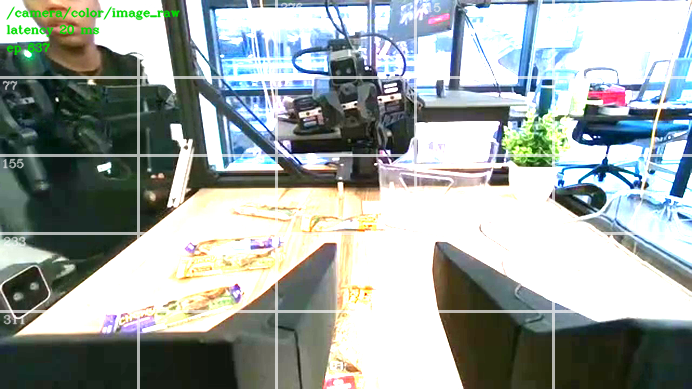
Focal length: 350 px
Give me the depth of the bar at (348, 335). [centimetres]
about 32.0 cm

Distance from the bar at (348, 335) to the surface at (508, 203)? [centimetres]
about 47.4 cm

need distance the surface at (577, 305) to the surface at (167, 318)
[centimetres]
about 43.1 cm

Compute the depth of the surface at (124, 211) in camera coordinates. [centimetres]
about 65.4 cm

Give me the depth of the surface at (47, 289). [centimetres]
about 38.2 cm

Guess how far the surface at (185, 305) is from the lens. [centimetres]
about 37.4 cm

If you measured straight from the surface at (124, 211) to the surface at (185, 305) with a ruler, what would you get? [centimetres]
about 38.4 cm

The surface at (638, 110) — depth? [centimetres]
about 222.5 cm

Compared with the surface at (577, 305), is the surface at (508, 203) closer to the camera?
no

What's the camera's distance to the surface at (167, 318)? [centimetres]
about 35.1 cm

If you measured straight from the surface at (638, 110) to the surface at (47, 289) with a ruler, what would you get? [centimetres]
about 293.7 cm

